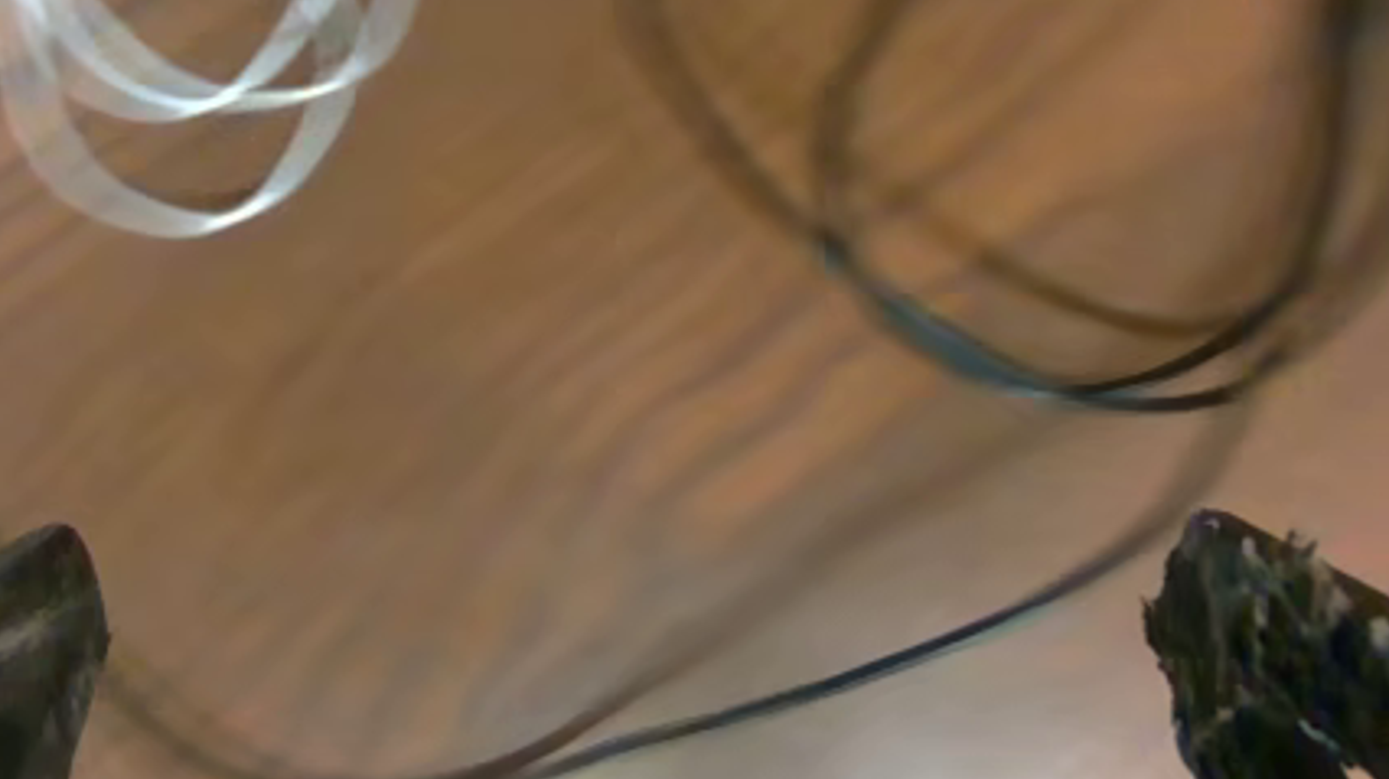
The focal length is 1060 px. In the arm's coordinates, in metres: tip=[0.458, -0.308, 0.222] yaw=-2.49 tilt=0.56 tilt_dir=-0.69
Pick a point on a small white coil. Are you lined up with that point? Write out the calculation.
Small white coil: at (70, 53)
Going straight down, the gripper lands at: (719, 452)
Gap right in the picture: about -0.220 m
Gap up in the picture: about 0.131 m
Picture right, in the arm's axes = (cos(yaw), sin(yaw)) = (cos(-2.49), sin(-2.49)) = (-0.795, -0.606)
Picture up, in the arm's axes = (-sin(yaw), cos(yaw)) = (0.606, -0.795)
Move = gap right * picture right + gap up * picture up = -0.220 * (-0.795, -0.606) + 0.131 * (0.606, -0.795) = (0.254, 0.029) m
New position = tip + move = (0.458, -0.308) + (0.254, 0.029) = (0.712, -0.279) m
Length of the move = sqrt(0.254^2 + 0.029^2) = 0.256 m
Lined up (within 0.02 m)? 0.256 >= 0.02, so no
